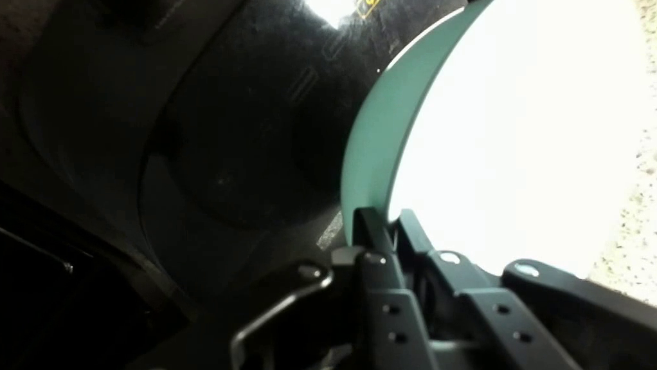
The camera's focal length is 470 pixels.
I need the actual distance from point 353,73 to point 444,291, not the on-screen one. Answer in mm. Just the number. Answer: 178
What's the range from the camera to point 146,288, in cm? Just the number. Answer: 45.0
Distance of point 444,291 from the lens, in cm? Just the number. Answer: 12.4
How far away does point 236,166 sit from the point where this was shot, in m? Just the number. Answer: 0.241
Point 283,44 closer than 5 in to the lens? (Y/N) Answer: N
